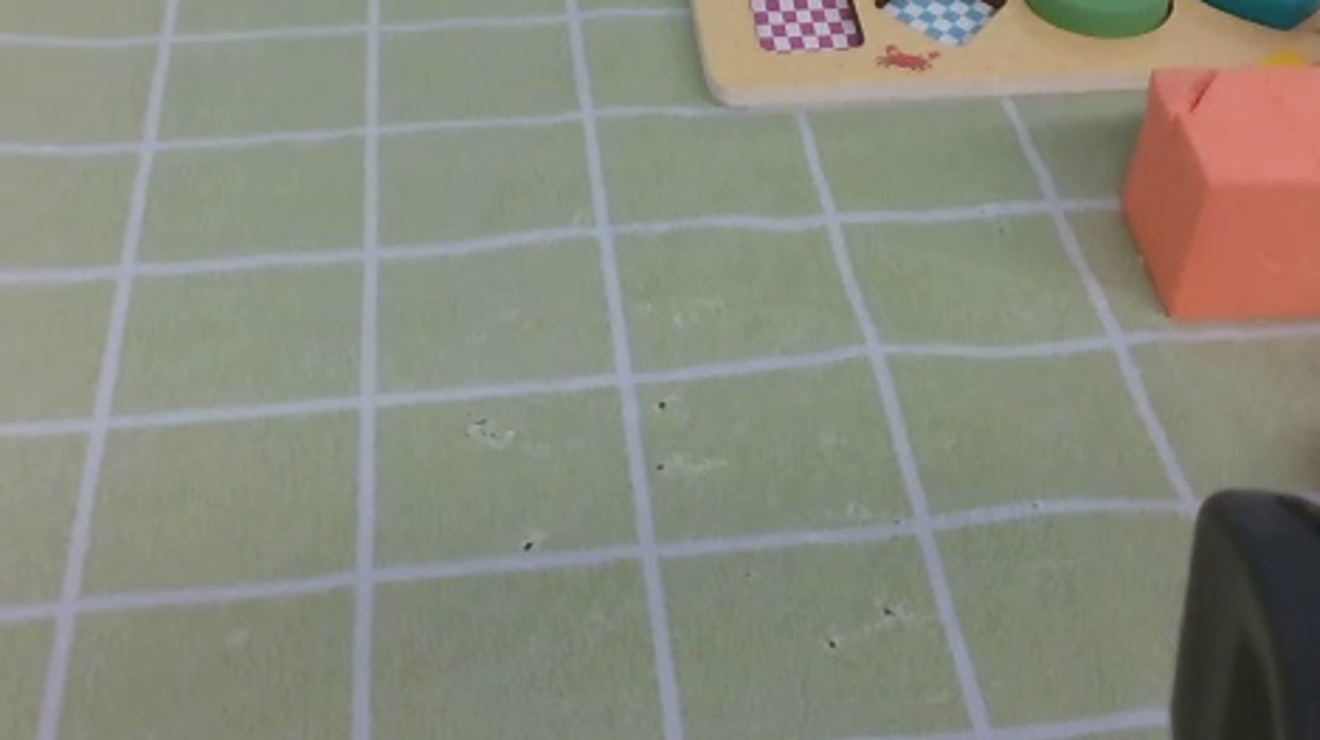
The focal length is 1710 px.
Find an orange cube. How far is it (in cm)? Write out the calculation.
Pixel: (1259, 187)
Edges: (1258, 68), (1258, 316)
Span in pixels = 316 - 68 = 248 px
Physical span ~ 4.7 cm
Depth = focal length * physical span / span in pixels = 1710 * 4.7 / 248 = 32.4 cm
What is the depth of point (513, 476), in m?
0.29
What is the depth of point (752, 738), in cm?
25.8
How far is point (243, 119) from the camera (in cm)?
37.0
